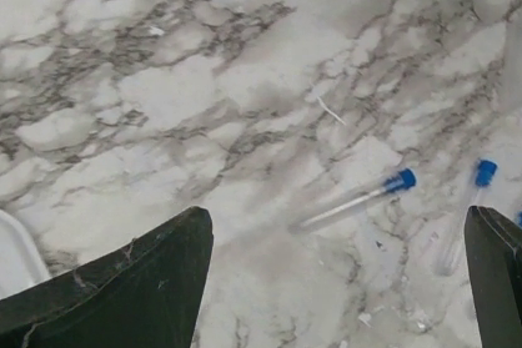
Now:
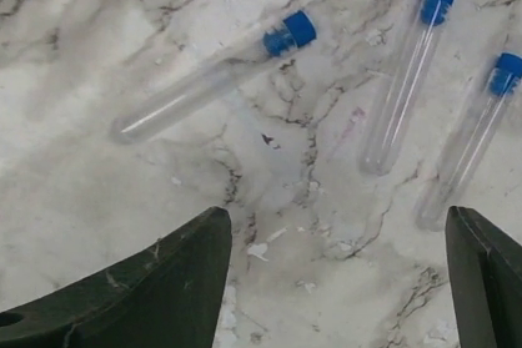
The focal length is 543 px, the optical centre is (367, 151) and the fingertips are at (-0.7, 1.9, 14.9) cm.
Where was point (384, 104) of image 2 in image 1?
[451, 231]
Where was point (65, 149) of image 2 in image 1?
[262, 232]
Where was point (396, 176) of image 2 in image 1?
[456, 280]
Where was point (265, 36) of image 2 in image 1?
[386, 180]
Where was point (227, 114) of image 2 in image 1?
[357, 225]
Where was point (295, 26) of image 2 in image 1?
[406, 176]
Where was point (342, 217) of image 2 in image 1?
[420, 303]
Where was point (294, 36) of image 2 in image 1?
[404, 182]
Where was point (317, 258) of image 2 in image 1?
[402, 330]
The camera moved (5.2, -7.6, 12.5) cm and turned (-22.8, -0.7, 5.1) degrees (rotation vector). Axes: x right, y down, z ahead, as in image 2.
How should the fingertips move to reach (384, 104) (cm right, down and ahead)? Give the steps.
In image 1: (451, 231)
Lens distortion: small
With the camera's turn undone = (451, 231) rotated by (22.8, 0.7, -5.1) degrees = (457, 3)
Parallax in y = 3 − 104 = -101 px
Pixels from centre = 3 − 151 = -148 px
Depth = (focal length × move down − pixels from centre × move ahead) / parallax = (543 × (-7.6) − (-148) × 12.5) / (-101) = (-4126.8 − (-1850)) / (-101) = -2276.8 / (-101) = 22.5 cm
Right of the camera = (x − centre x) × depth / focal length = (384 − 367) × 22.5 / 543 = 0.7 cm
Down from the camera = (y − centre y) × depth / focal length = (104 − 151) × 22.5 / 543 = -1.9 cm
From the fingertips = (right, down, depth) − fingertips = (0.7, -1.9, 22.5) − (-0.7, 1.9, 14.9) = (1.4, -3.8, 7.6) cm
Would the fingertips close on that exact spot? no
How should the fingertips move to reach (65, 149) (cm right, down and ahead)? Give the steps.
In image 1: (262, 232)
Lens distortion: small
With the camera's turn undone = (262, 232) rotated by (22.8, 0.7, -5.1) degrees = (265, 22)
Parallax in x = 265 − 65 = 200 px
Pixels from centre = 265 − 367 = -102 px
Depth = (focal length × move right − pixels from centre × move ahead) / parallax = (543 × 5.2 − (-102) × 12.5) / 200 = (2823.6 − (-1275)) / 200 = 4098.6 / 200 = 20.5 cm
Right of the camera = (x − centre x) × depth / focal length = (65 − 367) × 20.5 / 543 = -11.4 cm
Down from the camera = (y − centre y) × depth / focal length = (149 − 151) × 20.5 / 543 = -0.1 cm
From the fingertips = (right, down, depth) − fingertips = (-11.4, -0.1, 20.5) − (-0.7, 1.9, 14.9) = (-10.7, -2.0, 5.6) cm
Would the fingertips close on that exact spot? no
